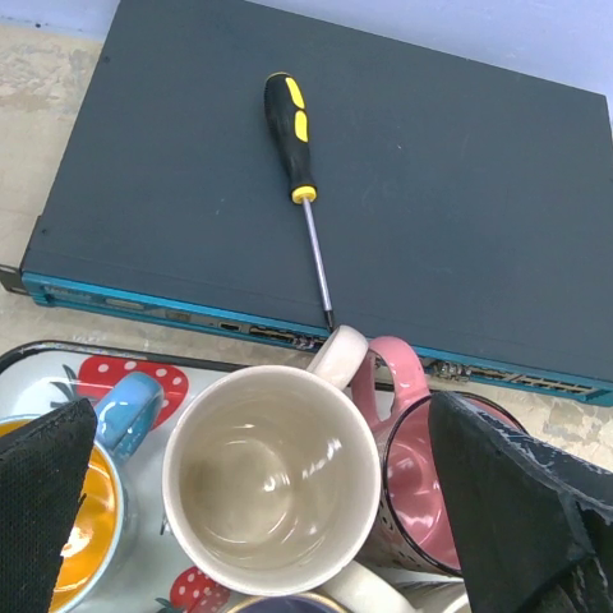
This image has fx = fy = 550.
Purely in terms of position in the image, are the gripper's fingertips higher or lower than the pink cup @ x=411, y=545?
The gripper's fingertips are higher in the image.
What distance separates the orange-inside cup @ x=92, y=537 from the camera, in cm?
Depth: 23.0 cm.
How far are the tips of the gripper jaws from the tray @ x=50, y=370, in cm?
25.5 cm from the fingertips.
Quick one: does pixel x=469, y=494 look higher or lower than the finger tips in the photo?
Pixel x=469, y=494 is lower in the photo.
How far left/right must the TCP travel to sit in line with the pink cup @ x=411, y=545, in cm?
6.0 cm to the right.
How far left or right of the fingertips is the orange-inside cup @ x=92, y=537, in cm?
Something like 7.7 cm to the left.
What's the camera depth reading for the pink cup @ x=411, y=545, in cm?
Maybe 24.1 cm.
